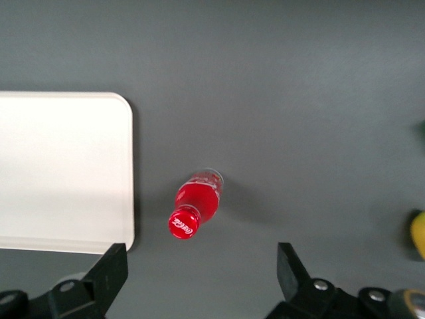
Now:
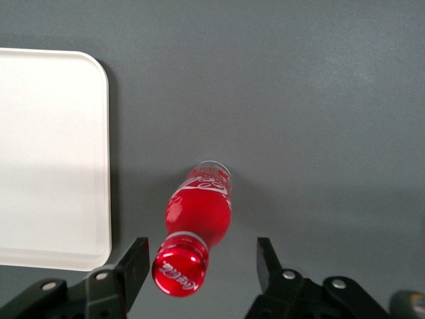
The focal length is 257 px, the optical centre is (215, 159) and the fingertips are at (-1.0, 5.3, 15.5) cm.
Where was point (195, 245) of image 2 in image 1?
[192, 210]
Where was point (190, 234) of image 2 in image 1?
[190, 205]
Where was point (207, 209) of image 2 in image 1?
[201, 194]
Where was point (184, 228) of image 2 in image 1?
[186, 203]
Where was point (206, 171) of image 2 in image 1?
[202, 174]
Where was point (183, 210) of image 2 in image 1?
[185, 194]
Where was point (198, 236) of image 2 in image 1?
[194, 207]
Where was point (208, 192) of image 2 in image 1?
[202, 185]
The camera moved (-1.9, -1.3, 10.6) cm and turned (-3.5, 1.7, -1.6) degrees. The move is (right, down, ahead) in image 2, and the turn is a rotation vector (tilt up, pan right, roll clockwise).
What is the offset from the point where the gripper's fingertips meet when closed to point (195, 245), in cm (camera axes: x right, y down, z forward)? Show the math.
Match in image 1: (192, 210)
Lens distortion: small
Without the rotation = (192, 210) rotated by (3.5, -1.7, 1.6) degrees = (183, 193)
Disparity in y = 193 - 245 = -52 px
Pixels from centre = 193 - 159 = 34 px
Depth = (focal length * move down - pixels from centre * move ahead) / disparity = (257 * (-1.3) - 34 * 10.6) / (-52) = (-334.1 - 360.4) / (-52) = -694.5 / (-52) = 13.4 cm
Right of the camera = (x - centre x) * depth / focal length = (195 - 215) * 13.4 / 257 = -1.0 cm
Down from the camera = (y - centre y) * depth / focal length = (245 - 159) * 13.4 / 257 = 4.5 cm
From the fingertips = (right, down, depth) - fingertips = (-1.0, 4.5, 13.4) - (-1.0, 5.3, 15.5) = (0.0, -0.8, -2.1) cm
Between the fingers? maybe
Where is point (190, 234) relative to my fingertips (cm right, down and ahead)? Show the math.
Match in image 1: (190, 205)
Lens distortion: small
Without the rotation = (190, 205) rotated by (3.5, -1.7, 1.6) degrees = (181, 188)
Disparity in y = 188 - 234 = -46 px
Pixels from centre = 188 - 159 = 29 px
Depth = (focal length * move down - pixels from centre * move ahead) / disparity = (257 * (-1.3) - 29 * 10.6) / (-46) = (-334.1 - 307.4) / (-46) = -641.5 / (-46) = 13.9 cm
Right of the camera = (x - centre x) * depth / focal length = (190 - 215) * 13.9 / 257 = -1.4 cm
Down from the camera = (y - centre y) * depth / focal length = (234 - 159) * 13.9 / 257 = 4.1 cm
From the fingertips = (right, down, depth) - fingertips = (-1.4, 4.1, 13.9) - (-1.0, 5.3, 15.5) = (-0.4, -1.2, -1.6) cm
Between the fingers? maybe
